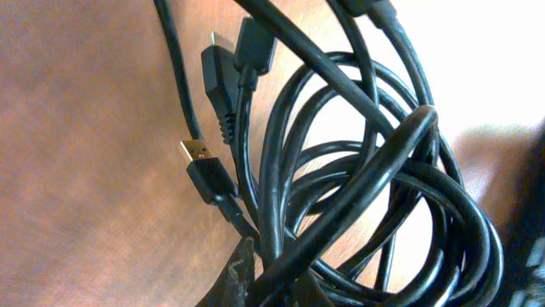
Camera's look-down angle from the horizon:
75°
